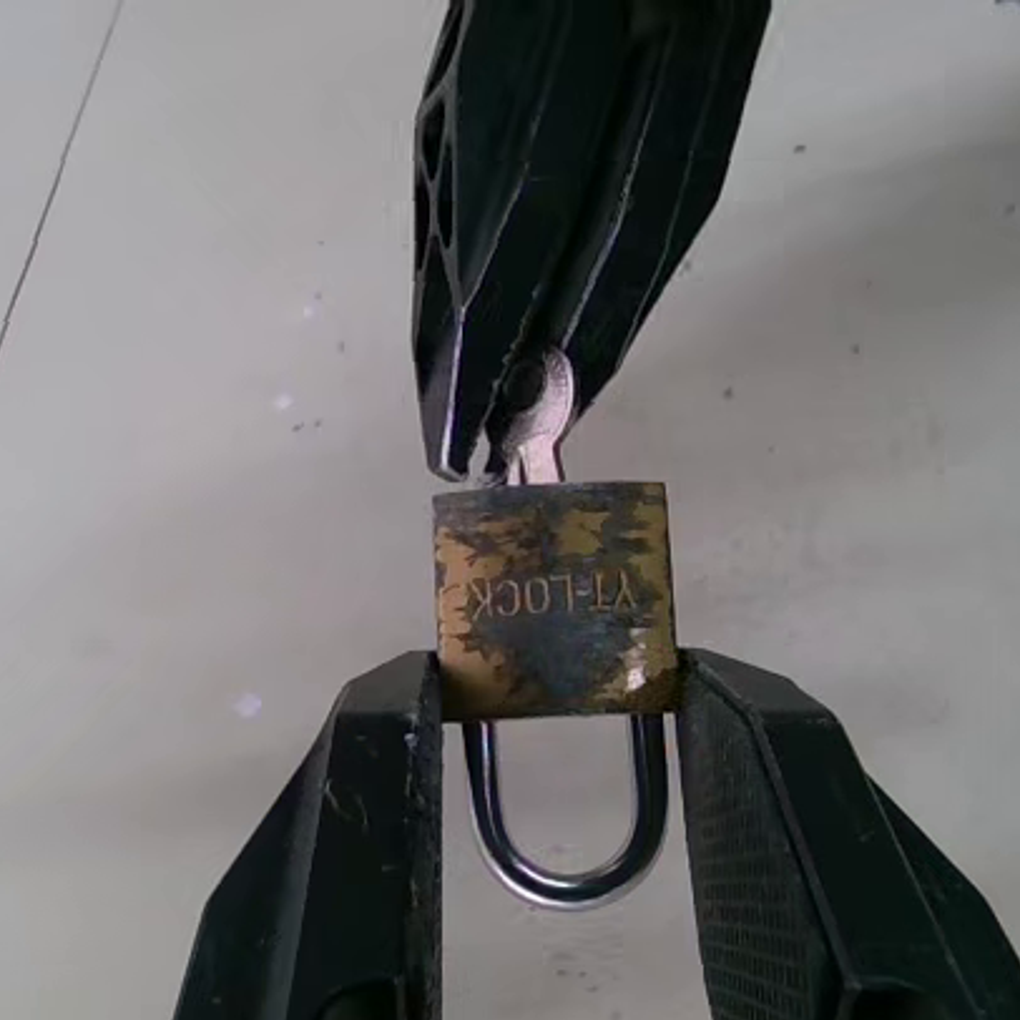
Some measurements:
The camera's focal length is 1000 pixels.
How far away does the brass padlock sit from the point where this was shot in cm? Just the number.
Answer: 9.6
Teleop here, how wide is the brass padlock so I can set the jaws in cm? Just the number.
Answer: 2.3
